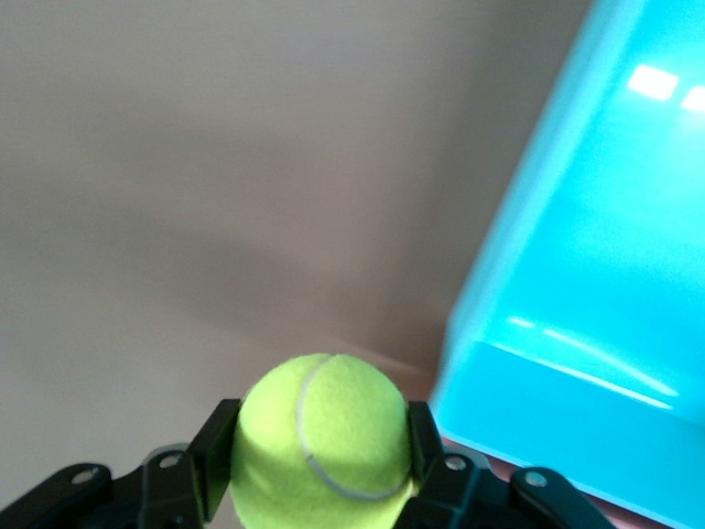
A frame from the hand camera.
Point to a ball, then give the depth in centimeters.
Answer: 320,435, 12.3 centimetres
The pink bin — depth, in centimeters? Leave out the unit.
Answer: Not found.
